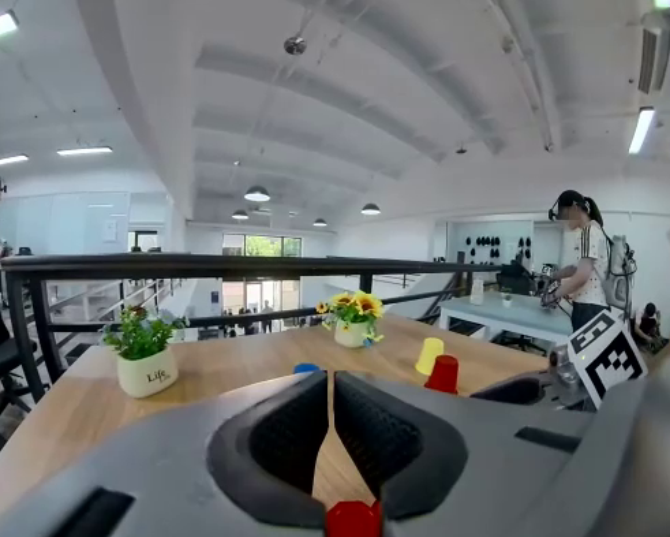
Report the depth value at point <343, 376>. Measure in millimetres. 98 millimetres
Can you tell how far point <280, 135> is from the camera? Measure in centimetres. 374.1 centimetres
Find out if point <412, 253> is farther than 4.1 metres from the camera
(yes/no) yes
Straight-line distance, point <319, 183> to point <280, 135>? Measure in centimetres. 213.1 centimetres
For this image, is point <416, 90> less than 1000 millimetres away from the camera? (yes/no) no
